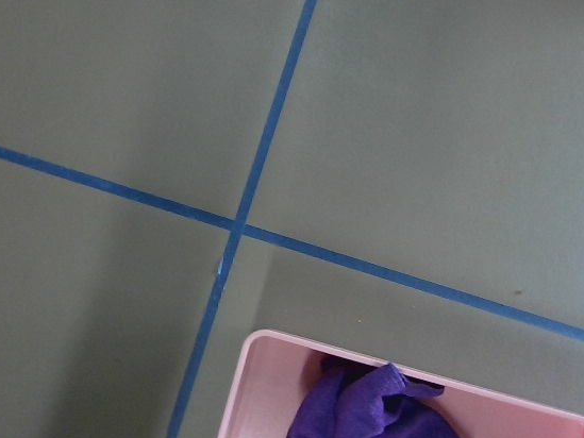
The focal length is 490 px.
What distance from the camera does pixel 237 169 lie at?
1.442 feet

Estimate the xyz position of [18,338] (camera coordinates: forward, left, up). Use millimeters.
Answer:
(414, 230, -101)

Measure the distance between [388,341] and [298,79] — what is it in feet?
0.820

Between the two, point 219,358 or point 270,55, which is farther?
point 270,55

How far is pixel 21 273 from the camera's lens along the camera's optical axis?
0.420 m

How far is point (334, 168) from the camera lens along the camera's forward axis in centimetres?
44.5

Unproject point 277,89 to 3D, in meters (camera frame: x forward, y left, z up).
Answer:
(0.450, 0.013, 0.118)

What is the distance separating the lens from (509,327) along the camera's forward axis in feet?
1.437

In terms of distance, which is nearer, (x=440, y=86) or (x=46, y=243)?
(x=46, y=243)

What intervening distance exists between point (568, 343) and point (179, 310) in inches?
13.74

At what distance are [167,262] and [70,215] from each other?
0.093 metres

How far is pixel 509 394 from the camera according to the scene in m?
0.431

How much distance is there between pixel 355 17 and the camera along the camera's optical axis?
46.2 centimetres

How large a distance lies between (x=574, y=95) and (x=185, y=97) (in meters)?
0.365

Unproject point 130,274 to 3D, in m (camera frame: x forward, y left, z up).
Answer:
(0.424, 0.139, -0.048)

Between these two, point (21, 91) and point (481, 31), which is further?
point (481, 31)

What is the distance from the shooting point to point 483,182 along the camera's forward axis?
1.481 feet

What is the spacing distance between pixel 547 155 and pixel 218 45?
321 mm

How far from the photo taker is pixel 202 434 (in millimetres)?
413

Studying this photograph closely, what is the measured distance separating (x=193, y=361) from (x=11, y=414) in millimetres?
154

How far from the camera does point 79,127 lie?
43.6cm
